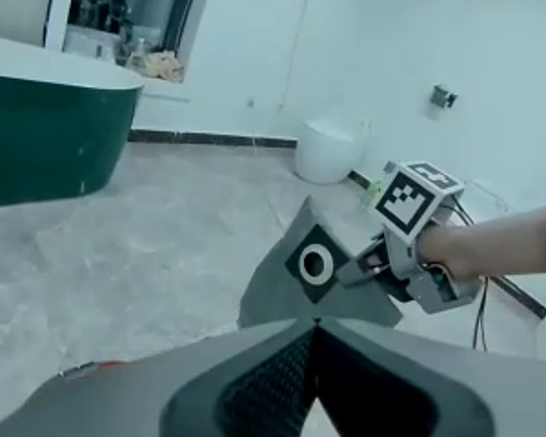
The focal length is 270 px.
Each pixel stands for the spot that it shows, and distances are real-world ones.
<question>How far apart, point to point, are point 162,104 and point 179,11?</question>
<answer>0.66 m</answer>
<question>Pick the nearer of point 113,357 and point 477,153.</question>
<answer>point 113,357</answer>
<question>Next, the distance between point 113,357 and point 477,153.</question>
<answer>2.41 m</answer>
